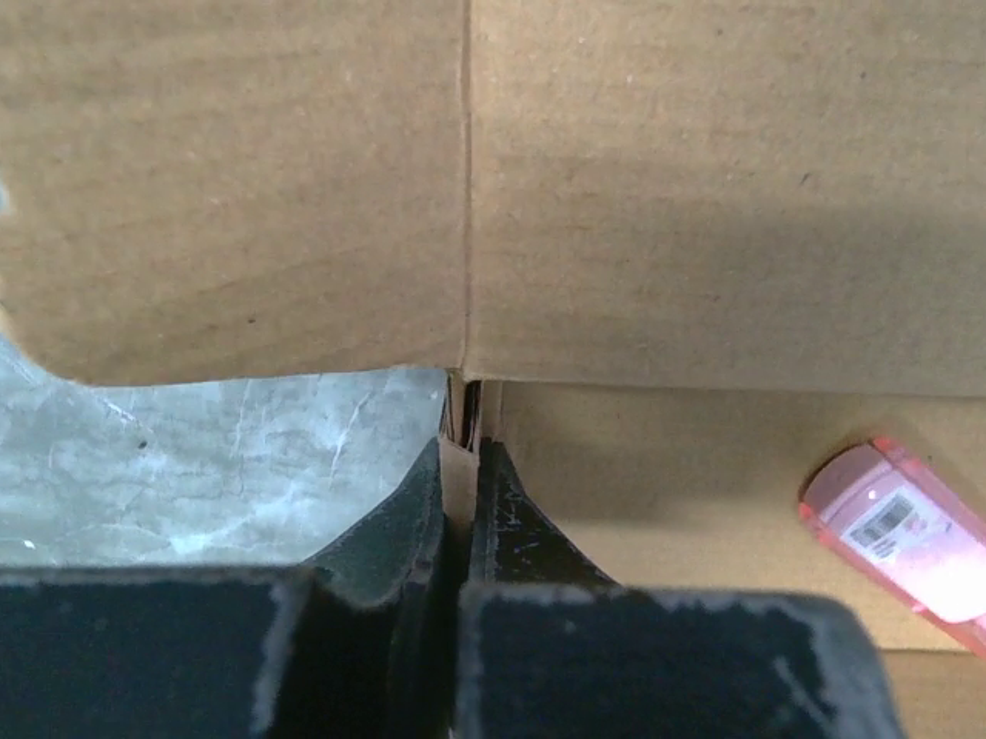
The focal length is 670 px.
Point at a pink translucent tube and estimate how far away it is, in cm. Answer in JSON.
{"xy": [885, 514], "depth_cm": 13.8}
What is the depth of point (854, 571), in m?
0.163
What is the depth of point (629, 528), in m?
0.159
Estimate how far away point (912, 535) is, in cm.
13.9
